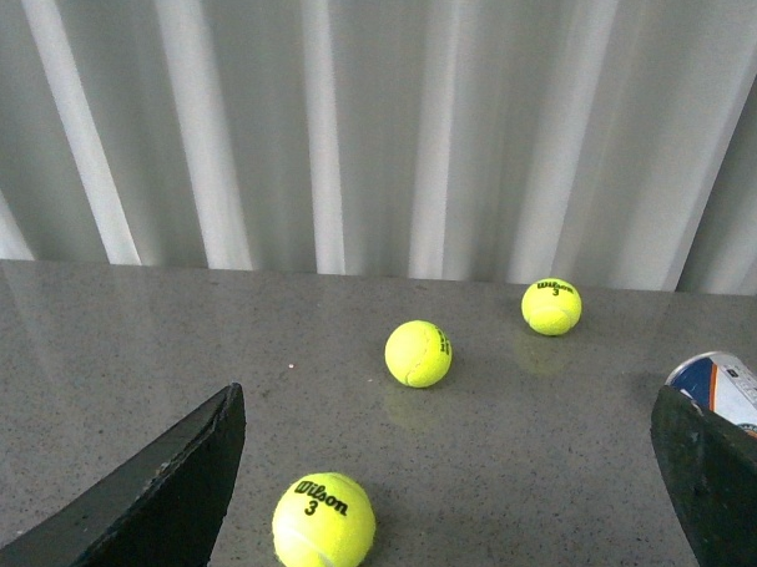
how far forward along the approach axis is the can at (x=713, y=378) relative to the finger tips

25.3 cm

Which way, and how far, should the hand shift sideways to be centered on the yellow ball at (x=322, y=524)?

left by 5.6 cm

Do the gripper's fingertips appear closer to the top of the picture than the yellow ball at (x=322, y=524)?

yes

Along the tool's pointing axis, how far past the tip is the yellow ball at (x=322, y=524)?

12.2 cm

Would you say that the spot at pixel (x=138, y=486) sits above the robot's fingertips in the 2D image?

no

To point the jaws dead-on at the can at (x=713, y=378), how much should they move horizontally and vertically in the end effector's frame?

right by 26.0 cm, down by 19.7 cm

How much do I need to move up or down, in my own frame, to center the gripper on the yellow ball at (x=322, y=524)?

down by 20.7 cm

